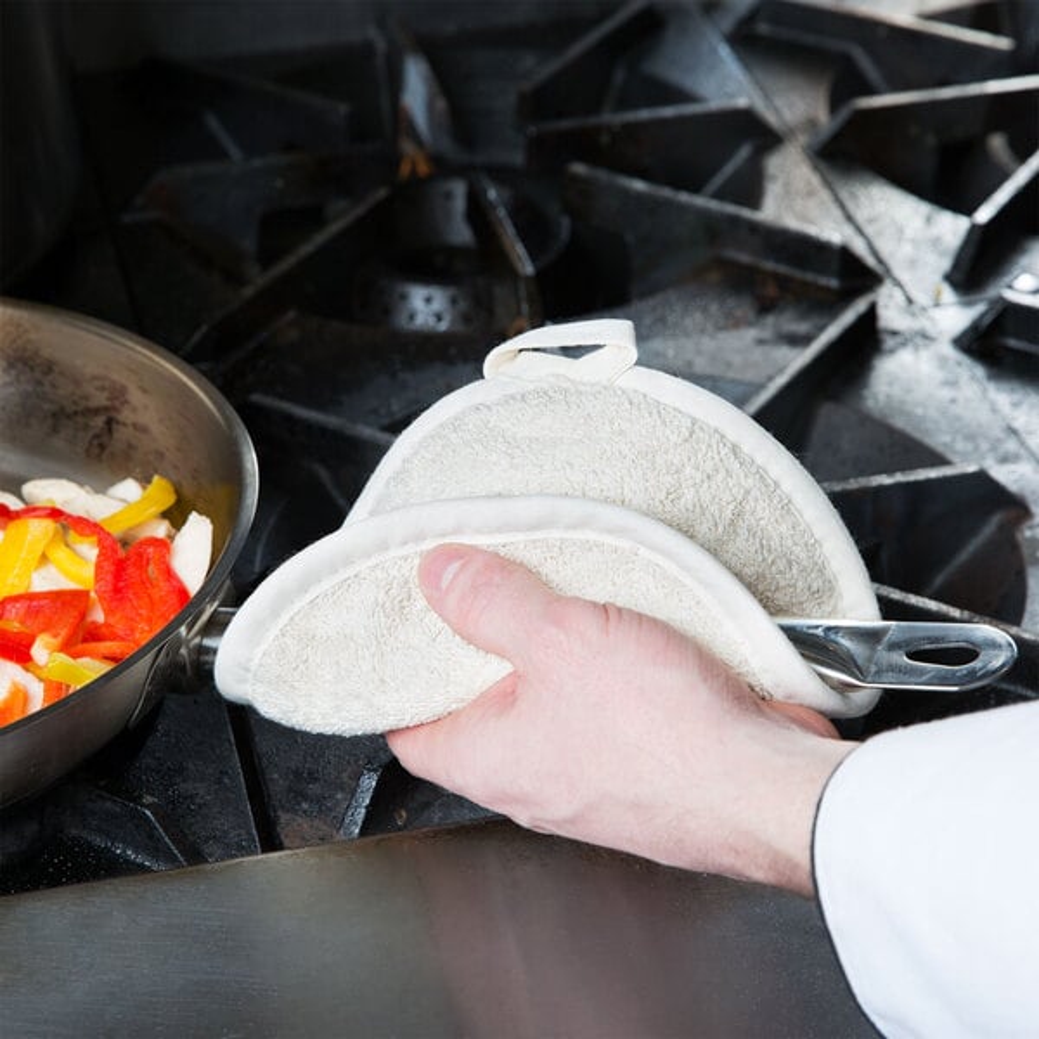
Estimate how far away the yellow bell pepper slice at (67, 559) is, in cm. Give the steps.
Opposite edges: (51, 542), (92, 587)
Physical size ≈ 3.2 cm
Size in the image = √((92 - 51)² + (587 - 542)²) = 61 px
Focal length ≈ 1400 px
Depth = focal length · physical size / size in the image = 1400 · 3.2 / 61 = 73.4 cm
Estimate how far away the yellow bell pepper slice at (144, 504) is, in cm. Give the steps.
Opposite edges: (110, 534), (172, 484)
Physical size ≈ 4.5 cm
Size in the image = √((172 - 110)² + (534 - 484)²) = 80 px
Depth = focal length · physical size / size in the image = 1400 · 4.5 / 80 = 78.8 cm
